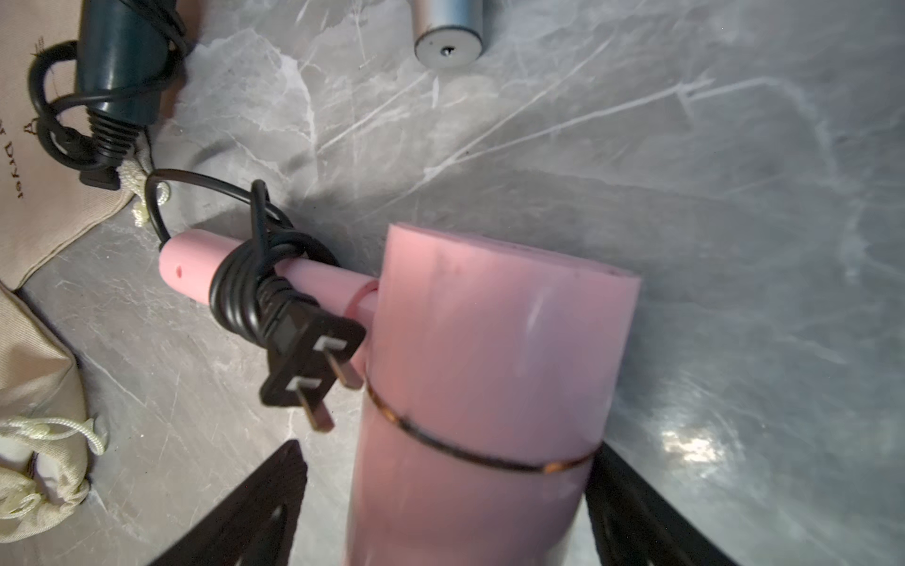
Question: Were this image turned on its side counterclockwise, would the grey microphone be shown below or above the plug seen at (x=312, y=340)?
Answer: Above.

Question: If the camera pans steadily, which direction, left or right, makes the plug drop out of view soonest?
Answer: Right.

Question: A graduated filter darkens the photo progressively toward its top edge. Which of the grey microphone or the plug gets darkened more?
Answer: The grey microphone.

